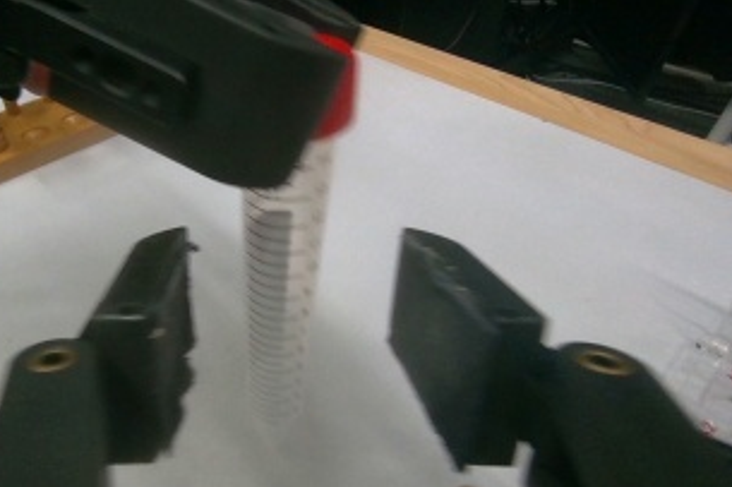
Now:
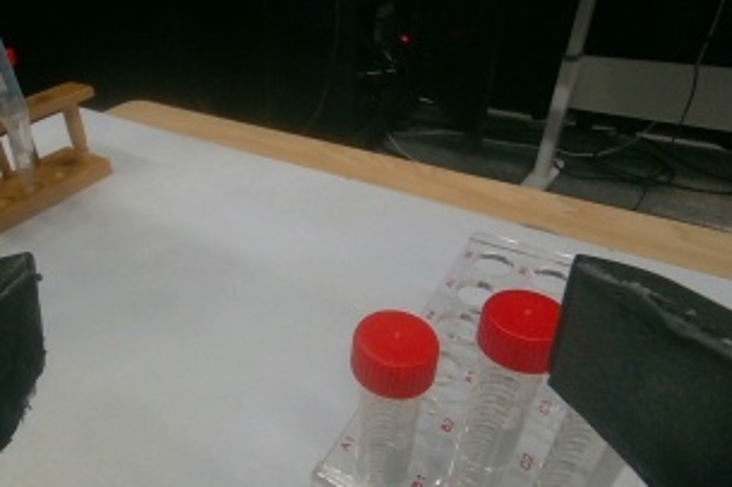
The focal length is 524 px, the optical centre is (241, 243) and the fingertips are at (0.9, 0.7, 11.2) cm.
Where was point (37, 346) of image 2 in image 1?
[549, 408]
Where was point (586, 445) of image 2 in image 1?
out of view
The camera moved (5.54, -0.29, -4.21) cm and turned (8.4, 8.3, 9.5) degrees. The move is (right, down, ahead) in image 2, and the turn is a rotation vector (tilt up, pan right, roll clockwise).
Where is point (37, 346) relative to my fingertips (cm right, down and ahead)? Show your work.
Match in image 1: (549, 408)
Lens distortion: small
With the camera's turn undone = (549, 408) rotated by (-8.4, -8.3, -9.5) degrees = (494, 434)
Shift in x = 494 - 37 = 457 px
Pixels from centre = 494 - 241 = 253 px
Depth = (focal length · move right - pixels from centre · move ahead) / shift = (524 · 5.54 - 253 · (-4.21)) / 457 = (2902.96 - (-1065.13)) / 457 = 3968.09 / 457 = 8.7 cm
Right of the camera = (x - centre x) · depth / focal length = (37 - 241) · 8.7 / 524 = -3.4 cm
Down from the camera = (y - centre y) · depth / focal length = (346 - 243) · 8.7 / 524 = 1.7 cm
From the fingertips = (right, down, depth) - fingertips = (-3.4, 1.7, 8.7) - (0.9, 0.7, 11.2) = (-4.3, 1.0, -2.5) cm
If I closed now, would that point be between the fingertips? maybe
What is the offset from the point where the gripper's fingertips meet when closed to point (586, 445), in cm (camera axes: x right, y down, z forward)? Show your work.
Match in image 1: out of view, so can't triangulate
Depth by eye ≈ 14.2 cm
Right of the camera ≈ 9.5 cm
Down from the camera ≈ 5.5 cm
From the fingertips = (right, down, depth) - fingertips = (9.5, 5.5, 14.2) - (0.9, 0.7, 11.2) = (8.6, 4.8, 3.0) cm
If I closed now, would that point be between the fingertips? no
